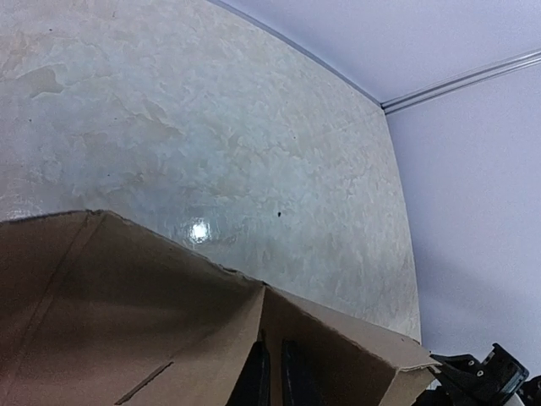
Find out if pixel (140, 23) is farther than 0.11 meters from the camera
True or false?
True
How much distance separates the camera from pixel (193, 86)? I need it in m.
0.299 meters
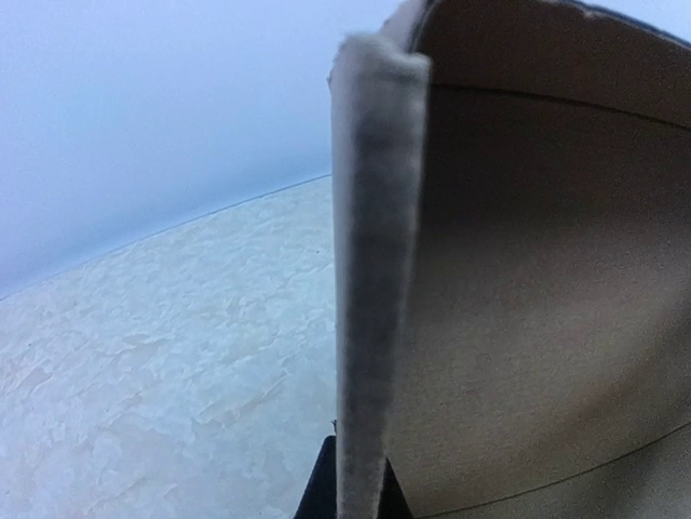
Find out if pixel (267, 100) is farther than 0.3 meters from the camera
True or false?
True
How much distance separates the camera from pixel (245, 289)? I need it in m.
0.365 meters
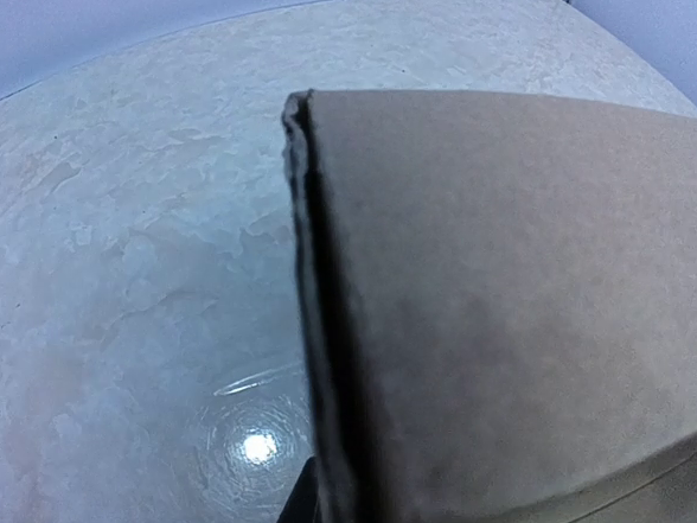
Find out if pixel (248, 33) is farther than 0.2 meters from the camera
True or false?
True
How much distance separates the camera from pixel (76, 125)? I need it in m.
0.314 meters
